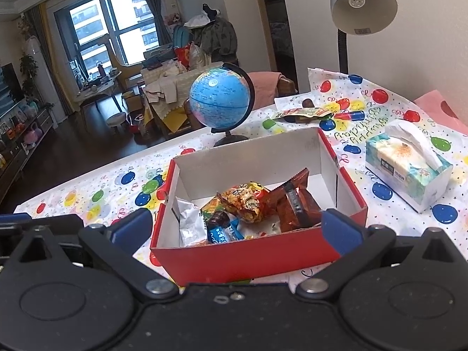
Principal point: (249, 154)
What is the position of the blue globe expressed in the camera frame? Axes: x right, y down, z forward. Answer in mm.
(-40, -115, 537)
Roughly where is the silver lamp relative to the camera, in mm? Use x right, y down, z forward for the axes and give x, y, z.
(255, -293, 432)
